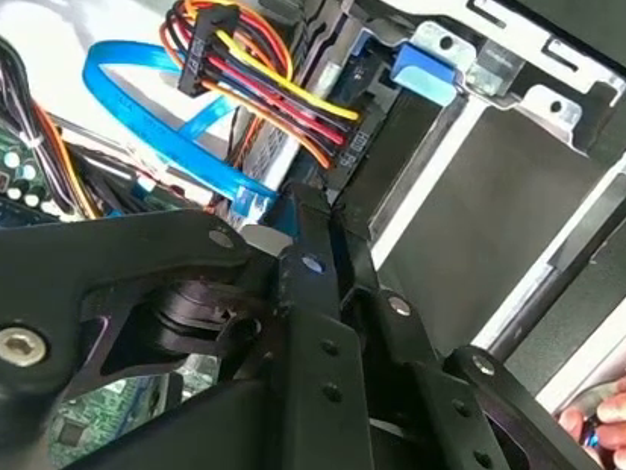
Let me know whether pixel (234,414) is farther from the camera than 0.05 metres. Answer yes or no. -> yes
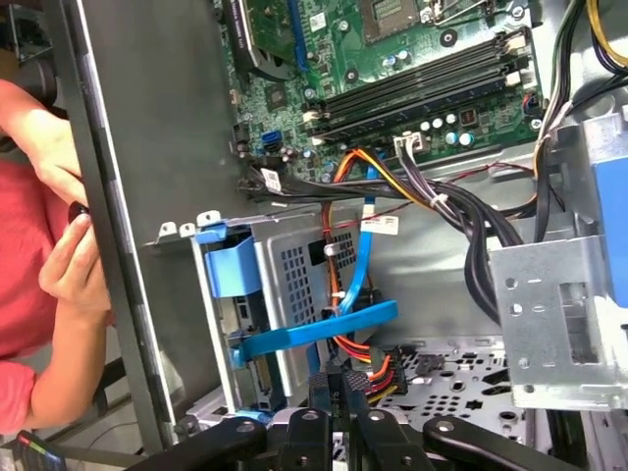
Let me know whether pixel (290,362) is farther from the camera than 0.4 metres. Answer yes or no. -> no
